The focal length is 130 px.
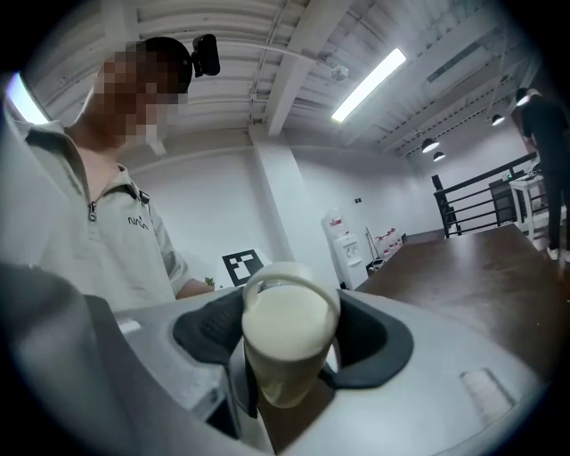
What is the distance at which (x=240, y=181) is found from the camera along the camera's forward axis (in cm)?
165.7

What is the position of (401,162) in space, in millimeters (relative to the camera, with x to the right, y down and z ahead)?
(3740, -2026, 3525)

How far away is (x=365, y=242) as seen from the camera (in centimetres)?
225.1

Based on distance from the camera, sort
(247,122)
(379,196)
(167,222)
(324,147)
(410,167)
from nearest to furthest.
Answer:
1. (167,222)
2. (247,122)
3. (324,147)
4. (379,196)
5. (410,167)

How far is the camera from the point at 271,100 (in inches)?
51.39

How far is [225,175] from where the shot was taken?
5.235 feet

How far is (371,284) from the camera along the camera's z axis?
56.7 centimetres

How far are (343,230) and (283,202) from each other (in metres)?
0.93

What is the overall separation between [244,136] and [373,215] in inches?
106.92

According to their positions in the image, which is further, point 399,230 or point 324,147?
point 399,230

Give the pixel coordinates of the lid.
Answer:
[285, 322]

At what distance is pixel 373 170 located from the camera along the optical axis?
109.31 inches

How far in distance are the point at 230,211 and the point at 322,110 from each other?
2104 millimetres

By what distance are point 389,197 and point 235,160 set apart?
3369 mm

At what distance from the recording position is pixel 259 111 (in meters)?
1.53

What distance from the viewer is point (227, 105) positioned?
4.139ft

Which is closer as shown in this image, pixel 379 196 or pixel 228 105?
pixel 228 105

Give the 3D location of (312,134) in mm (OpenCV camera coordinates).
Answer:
(415, -1644, 2236)
